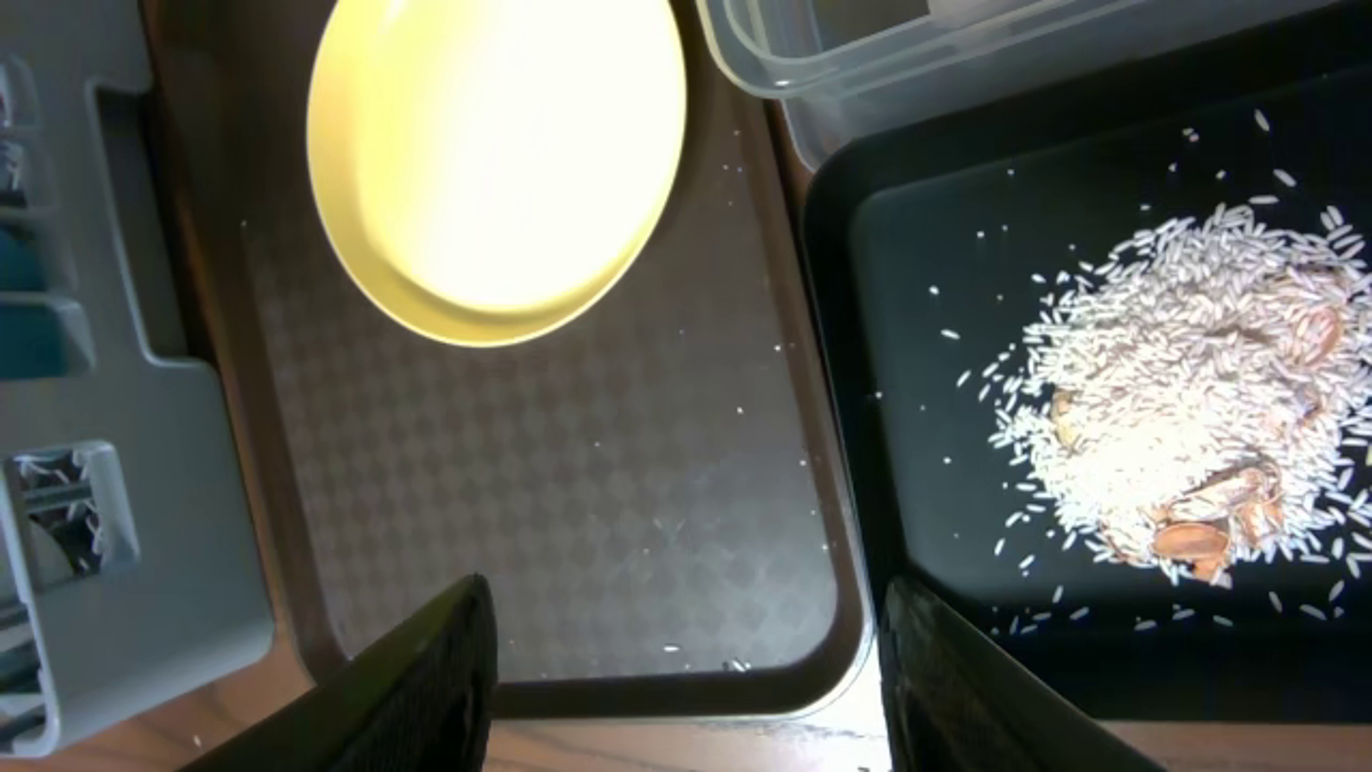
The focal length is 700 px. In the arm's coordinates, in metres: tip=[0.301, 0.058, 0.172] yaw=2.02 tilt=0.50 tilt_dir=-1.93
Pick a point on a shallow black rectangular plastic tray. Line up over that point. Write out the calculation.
Shallow black rectangular plastic tray: pixel (942, 279)
Spot straight below the gripper: (844, 450)
Offset right in the picture ≈ 0.031 m
Offset up in the picture ≈ 0.060 m
Picture right, in the arm's axes = (cos(yaw), sin(yaw)) = (cos(2.02), sin(2.02)) = (-0.434, 0.901)
Picture up, in the arm's axes = (-sin(yaw), cos(yaw)) = (-0.901, -0.434)
Move = offset right × picture right + offset up × picture up = 0.031 × (-0.434, 0.901) + 0.060 × (-0.901, -0.434) = (-0.068, 0.002) m
New position = tip + move = (0.301, 0.058) + (-0.068, 0.002) = (0.233, 0.060) m
Length of the move = √((-0.068)² + 0.002²) = 0.068 m
Already lined up (within 0.02 m)? 0.068 ≥ 0.02, so no
